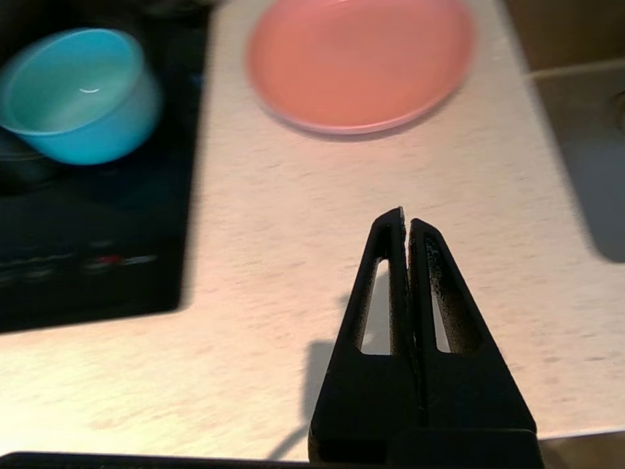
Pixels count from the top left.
**Measure how far the pink plate and the teal bowl are from each other. (Unit: millimetres)**
Approx. 262 mm.

**To grasp the teal bowl, what opening width is needed? (Unit: millimetres)**
Approx. 115 mm.

